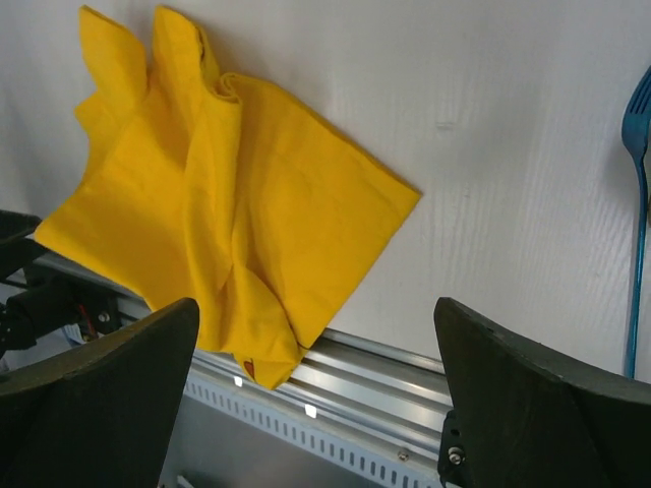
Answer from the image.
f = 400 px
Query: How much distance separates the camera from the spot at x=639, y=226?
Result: About 215 millimetres from the camera.
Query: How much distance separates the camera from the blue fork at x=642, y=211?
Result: About 212 millimetres from the camera.
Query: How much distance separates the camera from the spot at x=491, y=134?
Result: About 235 millimetres from the camera.
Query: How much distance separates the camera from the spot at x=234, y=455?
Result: About 482 millimetres from the camera.
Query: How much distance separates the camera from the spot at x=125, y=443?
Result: About 93 millimetres from the camera.
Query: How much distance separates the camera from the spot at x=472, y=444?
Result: About 113 millimetres from the camera.
